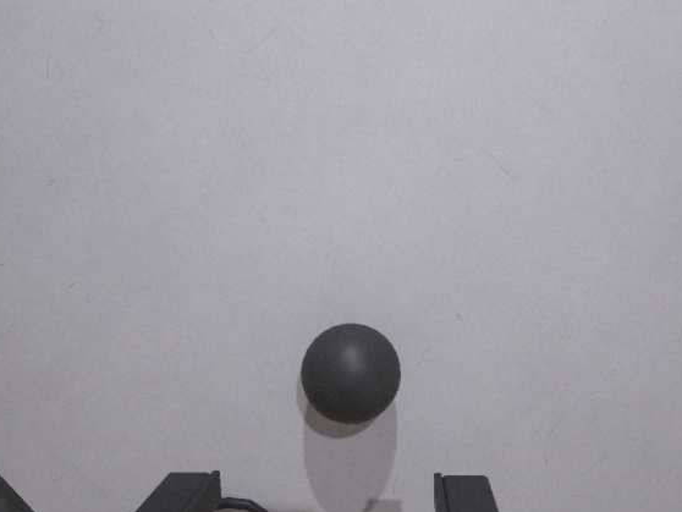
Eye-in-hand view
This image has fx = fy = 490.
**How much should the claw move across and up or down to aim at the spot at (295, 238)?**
left 2.7 centimeters; up 6.8 centimeters

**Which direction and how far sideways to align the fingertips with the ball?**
right 0.3 centimeters

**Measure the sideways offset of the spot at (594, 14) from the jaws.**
right 10.3 centimeters

